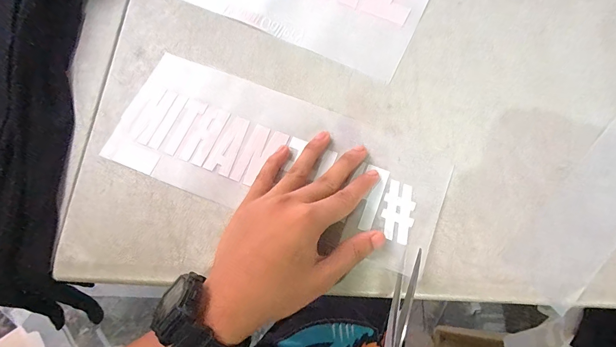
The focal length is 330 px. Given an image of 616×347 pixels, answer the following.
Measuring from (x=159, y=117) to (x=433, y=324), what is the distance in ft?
2.96

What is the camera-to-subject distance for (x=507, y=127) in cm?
30.3

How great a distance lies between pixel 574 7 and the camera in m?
0.34

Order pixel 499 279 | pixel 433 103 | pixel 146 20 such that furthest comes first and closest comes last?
pixel 146 20 → pixel 433 103 → pixel 499 279

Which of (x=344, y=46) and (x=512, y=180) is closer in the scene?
(x=512, y=180)

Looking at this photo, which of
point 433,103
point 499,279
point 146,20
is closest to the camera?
point 499,279

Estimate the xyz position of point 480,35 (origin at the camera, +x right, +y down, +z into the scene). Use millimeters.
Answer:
(179, -143, 339)

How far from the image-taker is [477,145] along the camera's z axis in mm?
297

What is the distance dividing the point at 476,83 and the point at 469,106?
0.094 feet

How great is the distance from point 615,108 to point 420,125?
181 millimetres

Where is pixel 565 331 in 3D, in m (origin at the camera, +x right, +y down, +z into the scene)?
(0.400, 0.246, 0.508)

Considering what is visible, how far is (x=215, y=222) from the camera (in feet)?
0.93

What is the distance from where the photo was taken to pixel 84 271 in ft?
0.89

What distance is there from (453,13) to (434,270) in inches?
10.57

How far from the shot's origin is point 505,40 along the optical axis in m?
0.34

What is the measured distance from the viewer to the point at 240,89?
12.84 inches

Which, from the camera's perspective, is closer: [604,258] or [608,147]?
[604,258]

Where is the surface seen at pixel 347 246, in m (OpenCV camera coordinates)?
(0.031, 0.057, 0.253)

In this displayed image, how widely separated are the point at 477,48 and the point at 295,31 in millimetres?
189

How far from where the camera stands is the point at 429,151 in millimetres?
298

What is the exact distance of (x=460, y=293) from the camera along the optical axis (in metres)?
0.26

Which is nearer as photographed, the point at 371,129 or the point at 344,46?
the point at 371,129

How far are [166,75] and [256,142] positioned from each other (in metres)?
0.12
